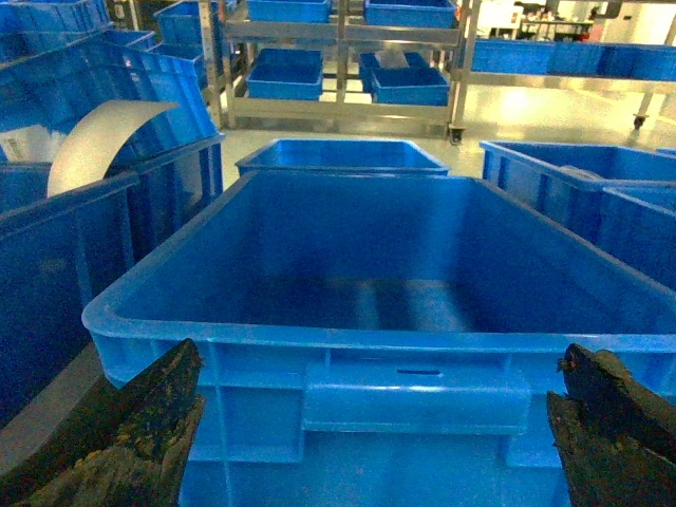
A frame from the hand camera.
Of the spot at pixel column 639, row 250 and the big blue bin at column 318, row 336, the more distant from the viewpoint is the spot at pixel column 639, row 250.
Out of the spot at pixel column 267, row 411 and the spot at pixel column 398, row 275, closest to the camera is the spot at pixel column 267, row 411.
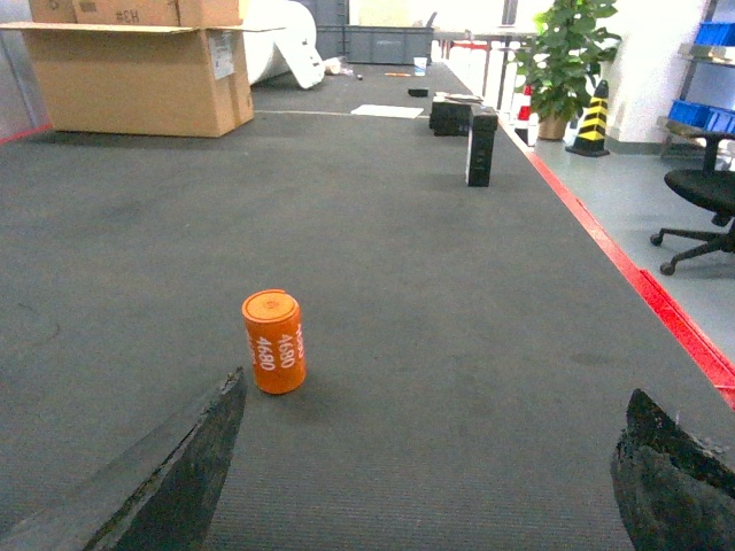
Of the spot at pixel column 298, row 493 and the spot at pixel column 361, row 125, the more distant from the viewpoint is the spot at pixel column 361, row 125.
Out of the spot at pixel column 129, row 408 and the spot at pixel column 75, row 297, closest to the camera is the spot at pixel column 129, row 408.
